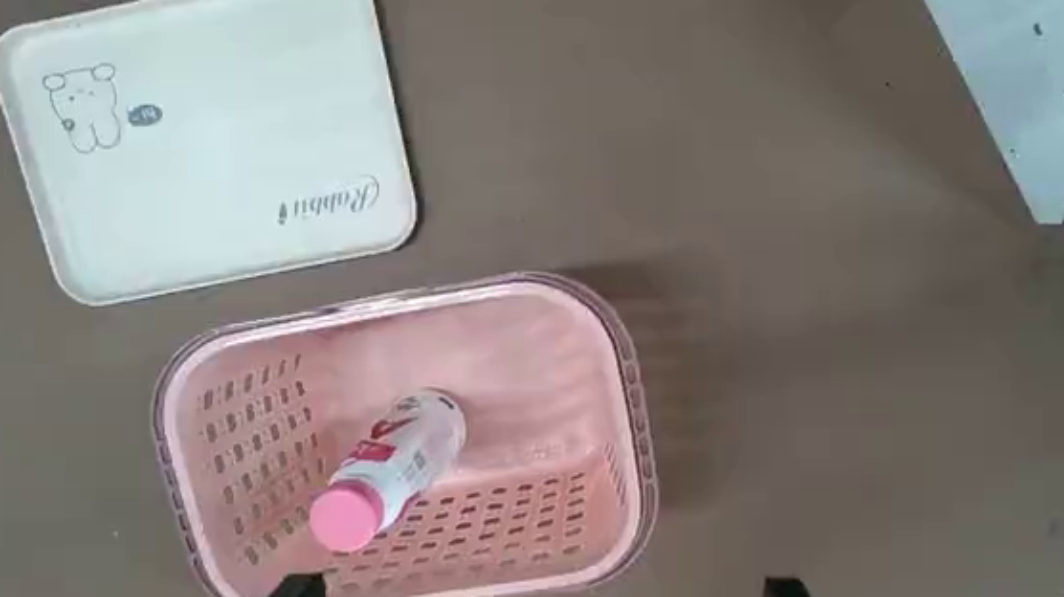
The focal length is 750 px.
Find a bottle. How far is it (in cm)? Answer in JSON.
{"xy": [414, 442], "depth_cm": 49.9}
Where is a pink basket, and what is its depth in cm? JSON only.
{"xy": [544, 508], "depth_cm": 56.2}
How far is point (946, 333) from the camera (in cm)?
59.9
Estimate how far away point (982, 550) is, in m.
0.629
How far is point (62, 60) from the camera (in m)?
0.580
